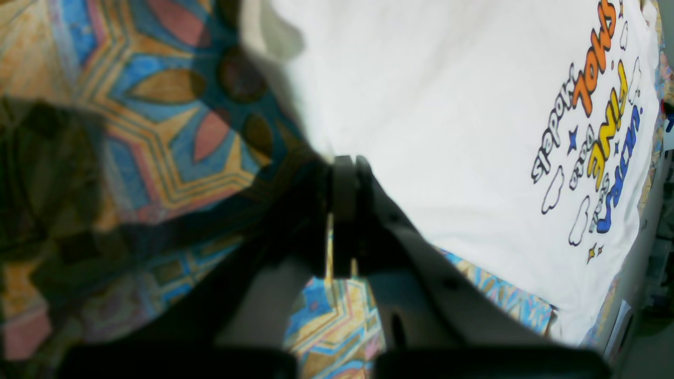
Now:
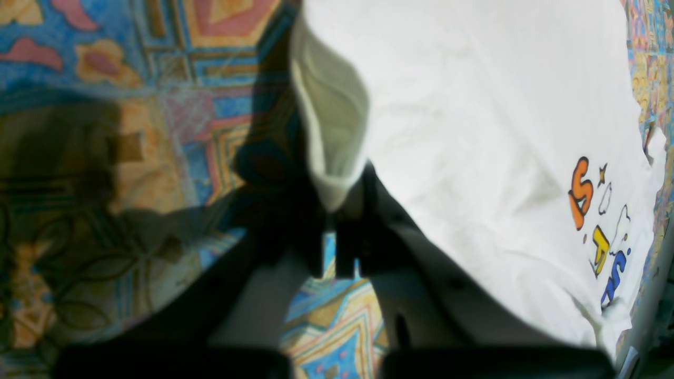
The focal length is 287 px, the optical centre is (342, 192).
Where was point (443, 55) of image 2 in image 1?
out of view
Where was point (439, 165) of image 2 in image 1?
[407, 55]
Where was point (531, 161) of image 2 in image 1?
[513, 73]
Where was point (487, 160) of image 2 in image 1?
[463, 62]
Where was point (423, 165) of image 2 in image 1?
[386, 51]
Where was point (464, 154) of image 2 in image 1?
[435, 48]
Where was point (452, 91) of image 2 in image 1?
out of view
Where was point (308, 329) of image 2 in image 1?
hidden
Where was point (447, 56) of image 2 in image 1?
out of view
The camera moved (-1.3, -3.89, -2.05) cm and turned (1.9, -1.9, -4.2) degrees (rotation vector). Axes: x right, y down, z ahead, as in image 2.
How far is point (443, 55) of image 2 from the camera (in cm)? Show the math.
In image 1: out of view, so can't triangulate
Depth ≈ 13.5 cm
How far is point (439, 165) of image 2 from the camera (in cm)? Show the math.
In image 1: (407, 55)
Lens distortion: small
Without the rotation = (407, 55) rotated by (-1.9, 1.9, 4.2) degrees = (426, 71)
Parallax in y = 71 − 165 = -94 px
Pixels from centre = 71 − 192 = -121 px
Depth = (focal length × move down − pixels from centre × move ahead) / parallax = (287 × (-3.89) − (-121) × (-2.05)) / (-94) = (-1116.43 − 248.05) / (-94) = -1364.48 / (-94) = 14.5 cm
